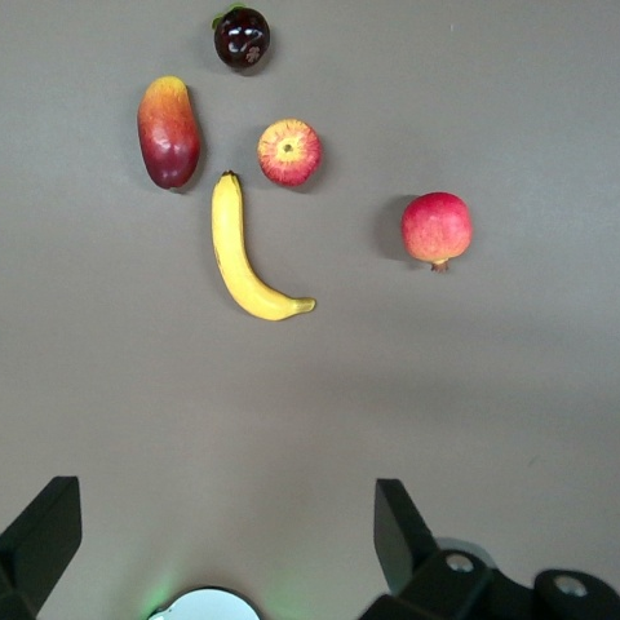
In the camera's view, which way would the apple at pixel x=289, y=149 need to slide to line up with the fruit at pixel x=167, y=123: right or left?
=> Left
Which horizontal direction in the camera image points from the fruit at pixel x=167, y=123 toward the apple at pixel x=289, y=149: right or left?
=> Right
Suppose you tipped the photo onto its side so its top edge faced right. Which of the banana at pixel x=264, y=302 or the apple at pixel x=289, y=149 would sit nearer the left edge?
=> The banana
